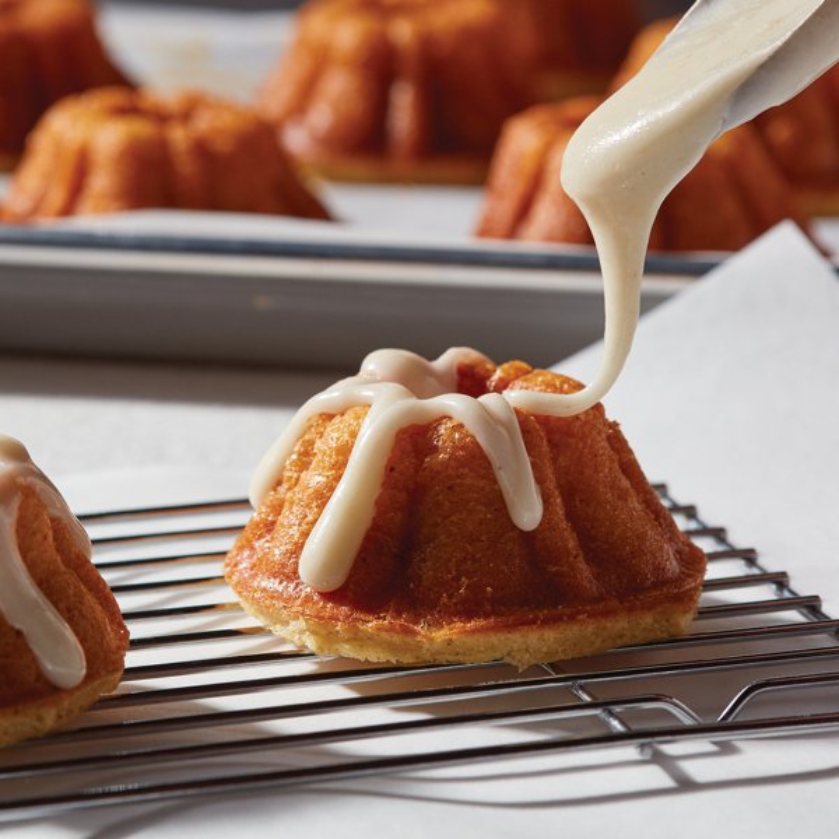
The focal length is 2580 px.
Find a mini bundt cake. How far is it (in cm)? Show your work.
Pixel: (460, 525)
Opposite edges: (255, 499), (699, 550)
Size in the image = sqrt((699 - 255)^2 + (550 - 499)^2) = 447 px
Real size ≈ 8.4 cm
Distance = focal length * real size / size in the image = 2580 * 8.4 / 447 = 48.5 cm
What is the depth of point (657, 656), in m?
0.478
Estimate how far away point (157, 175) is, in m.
0.865
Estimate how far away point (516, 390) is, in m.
0.493
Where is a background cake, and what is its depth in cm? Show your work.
Pixel: (683, 217)
Opposite edges: (490, 178), (794, 203)
Size in the image = sqrt((794 - 490)^2 + (203 - 178)^2) = 305 px
Real size ≈ 10.2 cm
Distance = focal length * real size / size in the image = 2580 * 10.2 / 305 = 86.3 cm
